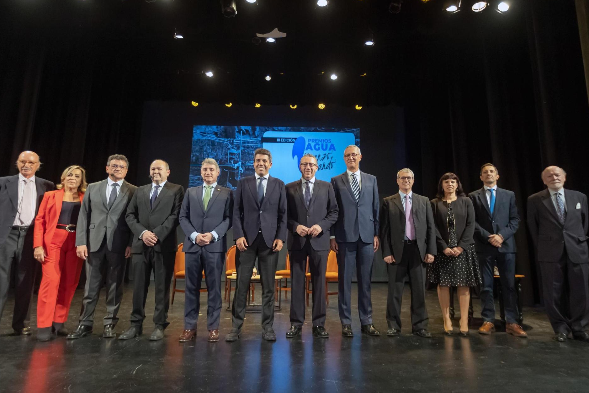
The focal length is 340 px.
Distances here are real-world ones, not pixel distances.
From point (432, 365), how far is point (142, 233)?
2.61 metres

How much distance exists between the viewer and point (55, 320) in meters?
3.20

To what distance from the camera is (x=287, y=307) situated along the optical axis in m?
4.88

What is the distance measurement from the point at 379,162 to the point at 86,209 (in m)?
6.32

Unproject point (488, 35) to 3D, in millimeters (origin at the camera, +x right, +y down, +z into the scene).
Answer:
(3075, -2547, 5468)

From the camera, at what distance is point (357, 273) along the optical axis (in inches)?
136

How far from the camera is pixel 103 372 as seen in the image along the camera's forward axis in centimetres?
230

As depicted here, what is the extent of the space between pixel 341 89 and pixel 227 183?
3.29m

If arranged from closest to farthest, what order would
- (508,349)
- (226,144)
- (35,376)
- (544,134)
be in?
(35,376)
(508,349)
(544,134)
(226,144)

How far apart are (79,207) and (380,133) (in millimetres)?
6548

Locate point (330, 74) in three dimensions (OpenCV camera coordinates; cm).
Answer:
(72, -246, 692)

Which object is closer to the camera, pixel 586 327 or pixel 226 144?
pixel 586 327

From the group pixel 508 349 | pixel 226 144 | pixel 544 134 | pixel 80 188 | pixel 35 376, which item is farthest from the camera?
pixel 226 144

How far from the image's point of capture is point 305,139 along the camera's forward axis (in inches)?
312

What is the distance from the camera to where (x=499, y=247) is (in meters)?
3.52

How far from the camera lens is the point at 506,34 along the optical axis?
5288mm

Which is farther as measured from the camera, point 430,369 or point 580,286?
point 580,286

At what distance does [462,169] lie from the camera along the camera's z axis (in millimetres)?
6085

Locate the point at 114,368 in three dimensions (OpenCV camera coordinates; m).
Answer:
(-1.24, 1.18, 2.38)

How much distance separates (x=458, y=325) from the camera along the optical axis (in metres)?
3.86

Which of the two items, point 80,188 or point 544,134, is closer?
point 80,188

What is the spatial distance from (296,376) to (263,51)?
5.78 m

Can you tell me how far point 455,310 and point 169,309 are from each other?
3.88 meters
